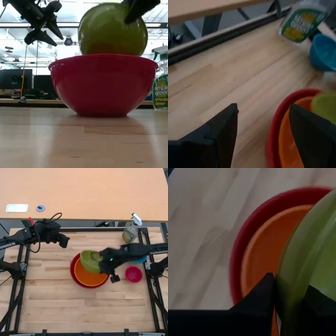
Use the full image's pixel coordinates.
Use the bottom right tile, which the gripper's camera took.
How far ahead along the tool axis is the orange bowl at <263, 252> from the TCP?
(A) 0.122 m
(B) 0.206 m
A
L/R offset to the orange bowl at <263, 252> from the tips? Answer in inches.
left 0.5 in
